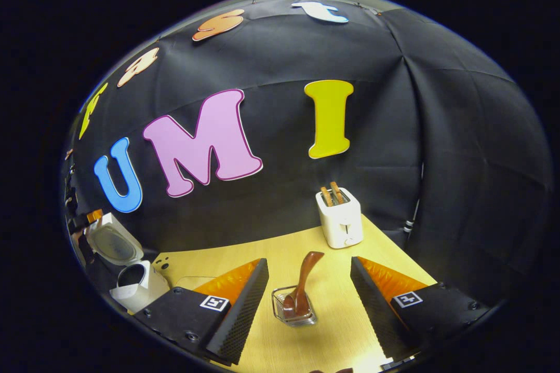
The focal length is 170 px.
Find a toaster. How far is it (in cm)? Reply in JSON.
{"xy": [340, 218], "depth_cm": 48.0}
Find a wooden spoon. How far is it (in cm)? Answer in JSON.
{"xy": [302, 285], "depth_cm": 29.8}
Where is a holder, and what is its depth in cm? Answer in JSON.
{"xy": [294, 307], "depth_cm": 26.7}
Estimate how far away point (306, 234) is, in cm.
66.2
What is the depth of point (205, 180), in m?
0.480
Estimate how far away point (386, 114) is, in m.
0.487
